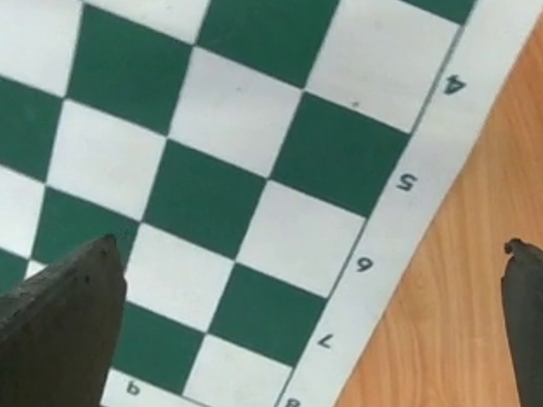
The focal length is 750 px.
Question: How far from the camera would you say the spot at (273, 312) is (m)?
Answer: Looks like 0.286 m.

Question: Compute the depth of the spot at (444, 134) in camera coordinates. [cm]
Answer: 23.6 cm or so.

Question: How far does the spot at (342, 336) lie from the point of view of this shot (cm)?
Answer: Its depth is about 28.4 cm.

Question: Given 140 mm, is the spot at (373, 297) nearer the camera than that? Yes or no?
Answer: No.

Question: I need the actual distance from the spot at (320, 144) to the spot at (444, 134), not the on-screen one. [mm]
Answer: My estimate is 41 mm.

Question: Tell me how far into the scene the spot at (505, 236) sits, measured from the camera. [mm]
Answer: Around 250 mm.

